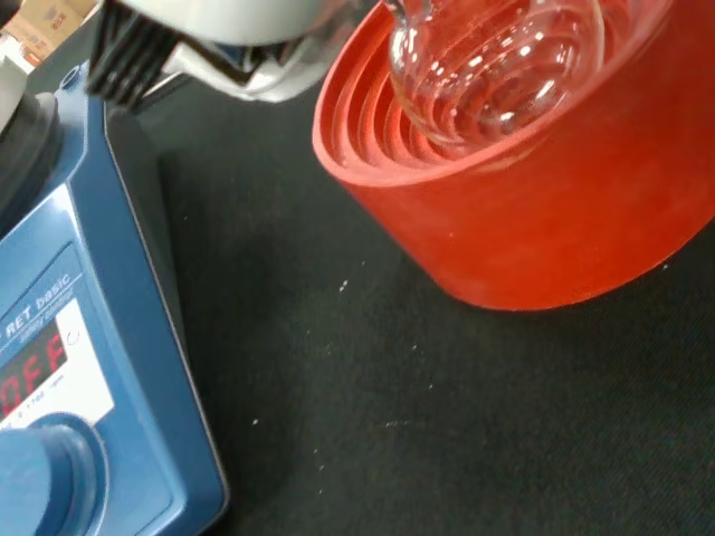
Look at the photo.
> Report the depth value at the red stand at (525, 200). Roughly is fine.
5 in
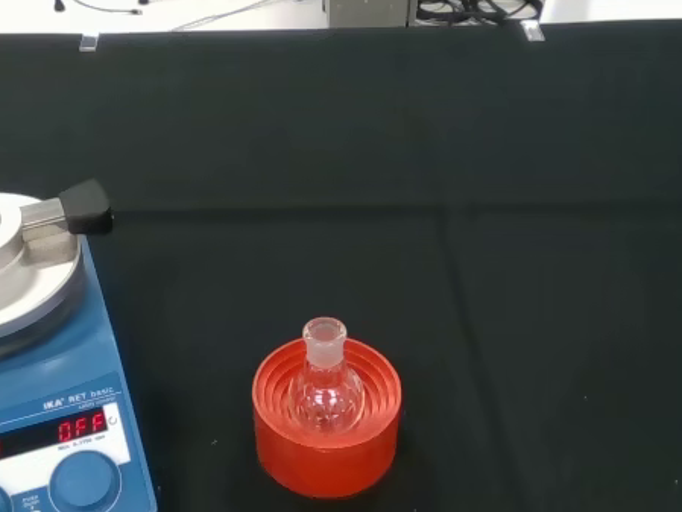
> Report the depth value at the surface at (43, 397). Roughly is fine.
22 in
